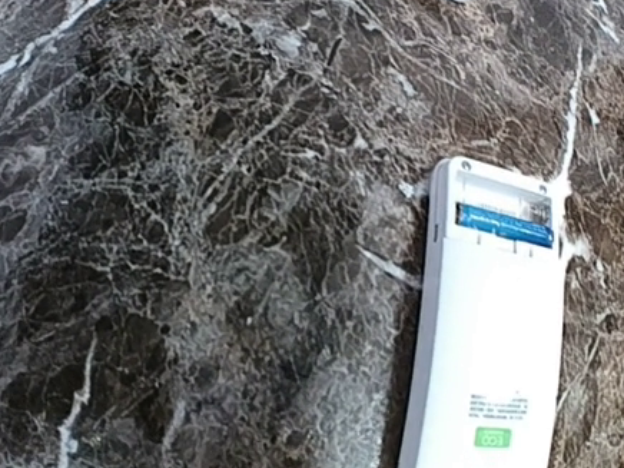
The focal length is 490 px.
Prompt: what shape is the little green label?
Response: it's roughly a rectangle.

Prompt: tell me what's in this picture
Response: a white remote-like device lies with its battery compartment open and a blue battery inside, on a dark brown and grey marbled surface.

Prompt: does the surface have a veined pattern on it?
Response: yes, it's covered in lighter veins.

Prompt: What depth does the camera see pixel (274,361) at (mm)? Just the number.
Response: 157

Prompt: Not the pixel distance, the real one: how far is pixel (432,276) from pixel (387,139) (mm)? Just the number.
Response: 58

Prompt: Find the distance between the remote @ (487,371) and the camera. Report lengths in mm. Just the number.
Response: 153

